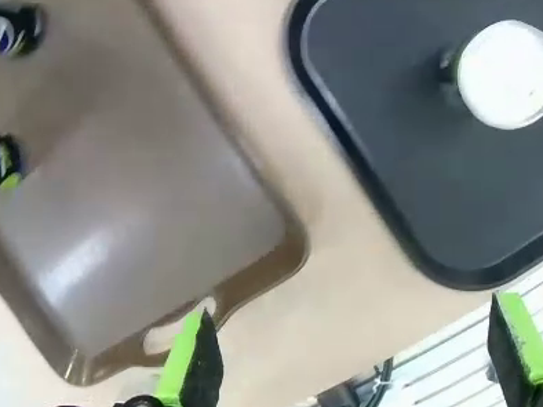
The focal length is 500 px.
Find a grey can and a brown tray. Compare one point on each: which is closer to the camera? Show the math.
Grey can: at (510, 75), depth ≈ 23.2 cm
Brown tray: at (123, 213), depth ≈ 38.2 cm
Compare the depths: 23.2 < 38.2
Answer: grey can
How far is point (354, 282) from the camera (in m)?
0.379
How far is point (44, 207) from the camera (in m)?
0.388
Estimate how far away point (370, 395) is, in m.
0.542
